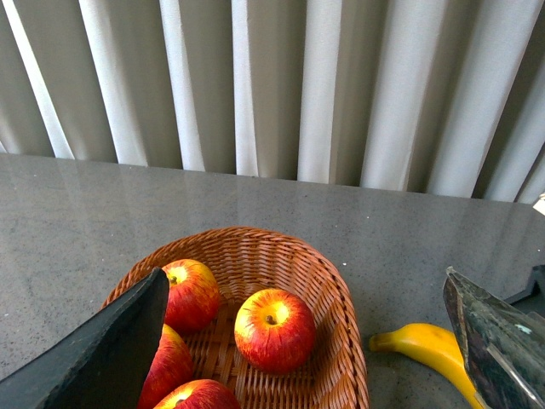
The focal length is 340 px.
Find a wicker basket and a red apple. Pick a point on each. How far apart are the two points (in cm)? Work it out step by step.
Wicker basket: pixel (249, 259), depth ≈ 41.9 cm
Red apple: pixel (275, 328), depth ≈ 28.2 cm
Offset in the image plane ≈ 4.8 cm
Depth offset = 41.9 - 28.2 = 13.7 cm
Straight-line distance = √(offset in the image plane² + depth offset²) = √(4.8² + 13.7²) = 14.5 cm
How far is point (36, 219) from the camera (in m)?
0.575
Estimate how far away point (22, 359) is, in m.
0.344
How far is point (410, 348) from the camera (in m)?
0.339
